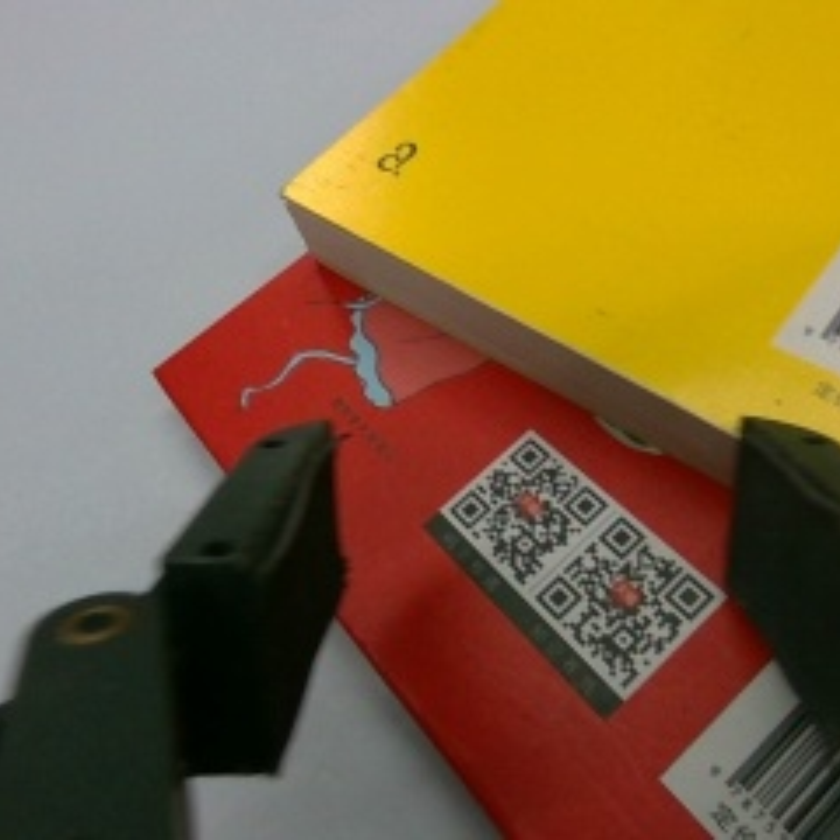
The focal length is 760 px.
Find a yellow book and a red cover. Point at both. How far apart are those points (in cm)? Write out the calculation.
Yellow book: at (838, 218), depth: about 10.4 cm
Red cover: at (565, 673), depth: about 10.7 cm
Gap in the image plane: about 7.4 cm
Depth gap = 10.7 - 10.4 = 0.3 cm
Distance = sqrt(gap in the image plane^2 + depth gap^2) = sqrt(7.4^2 + 0.3^2) = 7.4 cm
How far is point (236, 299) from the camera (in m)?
0.183
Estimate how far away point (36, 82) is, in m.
0.269
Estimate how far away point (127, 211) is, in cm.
21.2
